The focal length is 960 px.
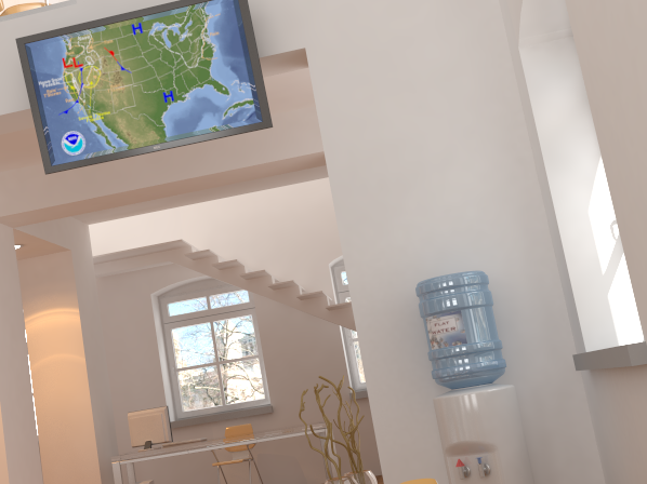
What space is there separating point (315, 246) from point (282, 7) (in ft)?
21.1

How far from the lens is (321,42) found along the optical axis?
5.61m

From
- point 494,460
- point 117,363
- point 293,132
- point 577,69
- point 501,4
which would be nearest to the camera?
point 494,460

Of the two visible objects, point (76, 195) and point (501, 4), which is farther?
point (76, 195)

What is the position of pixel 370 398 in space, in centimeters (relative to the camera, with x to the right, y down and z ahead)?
(25, 85, 528)

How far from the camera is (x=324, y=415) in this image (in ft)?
17.7

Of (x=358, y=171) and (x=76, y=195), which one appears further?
(x=76, y=195)

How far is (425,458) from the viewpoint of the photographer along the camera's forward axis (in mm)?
5212

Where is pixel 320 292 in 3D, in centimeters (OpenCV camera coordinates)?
(-3, 56, 1072)

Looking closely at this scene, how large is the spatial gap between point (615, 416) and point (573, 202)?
113 centimetres

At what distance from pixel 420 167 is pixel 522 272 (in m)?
0.80

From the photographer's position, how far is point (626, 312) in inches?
194

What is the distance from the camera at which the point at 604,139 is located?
3.65 m

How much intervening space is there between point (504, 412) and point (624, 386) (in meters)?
0.79

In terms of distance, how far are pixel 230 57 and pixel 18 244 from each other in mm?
4888

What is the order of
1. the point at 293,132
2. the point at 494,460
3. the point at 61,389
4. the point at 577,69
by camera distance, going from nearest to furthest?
the point at 494,460
the point at 577,69
the point at 293,132
the point at 61,389

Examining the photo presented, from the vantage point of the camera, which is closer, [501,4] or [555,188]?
[555,188]

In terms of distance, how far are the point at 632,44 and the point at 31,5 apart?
4.05 metres

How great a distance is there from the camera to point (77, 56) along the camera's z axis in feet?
18.1

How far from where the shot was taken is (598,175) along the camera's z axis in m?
5.03

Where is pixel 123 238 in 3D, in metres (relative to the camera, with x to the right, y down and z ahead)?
(-2.57, -0.05, 12.21)

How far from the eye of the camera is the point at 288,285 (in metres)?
11.0

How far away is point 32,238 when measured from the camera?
30.6 feet
